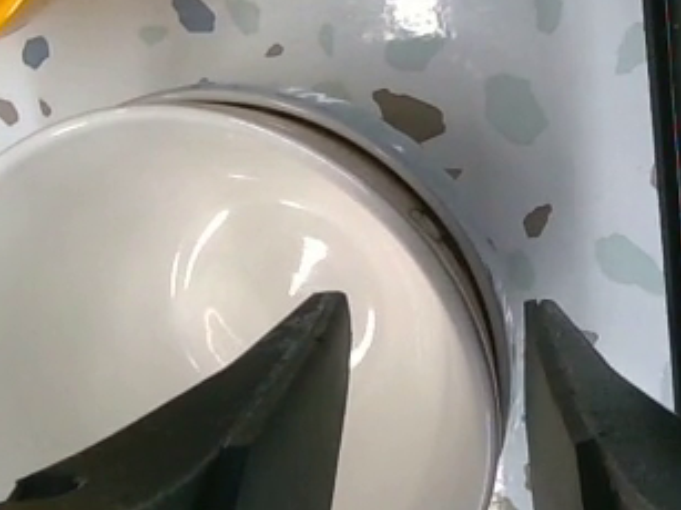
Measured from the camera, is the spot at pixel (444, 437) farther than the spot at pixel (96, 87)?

No.

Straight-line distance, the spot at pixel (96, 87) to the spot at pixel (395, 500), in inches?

5.6

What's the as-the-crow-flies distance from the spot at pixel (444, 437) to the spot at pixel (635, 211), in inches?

3.2

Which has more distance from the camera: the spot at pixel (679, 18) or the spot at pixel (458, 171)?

spot at pixel (458, 171)

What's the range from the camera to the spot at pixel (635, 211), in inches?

8.5

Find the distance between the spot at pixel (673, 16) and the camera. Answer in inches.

7.7

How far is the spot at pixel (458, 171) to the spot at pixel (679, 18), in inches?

2.7

